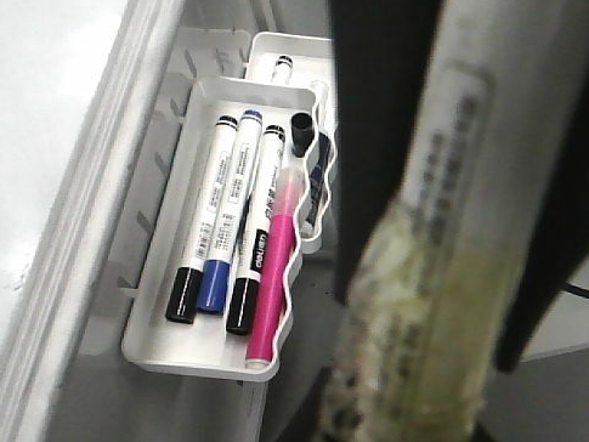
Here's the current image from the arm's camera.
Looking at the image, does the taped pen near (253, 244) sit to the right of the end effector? no
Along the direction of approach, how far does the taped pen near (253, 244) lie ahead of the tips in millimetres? approx. 248 mm
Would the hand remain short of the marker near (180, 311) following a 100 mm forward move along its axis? yes
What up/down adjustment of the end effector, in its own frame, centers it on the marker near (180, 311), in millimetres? down 89 mm
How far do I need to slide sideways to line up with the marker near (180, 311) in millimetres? left 115 mm
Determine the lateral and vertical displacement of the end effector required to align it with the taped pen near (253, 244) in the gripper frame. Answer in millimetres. left 75 mm / down 57 mm
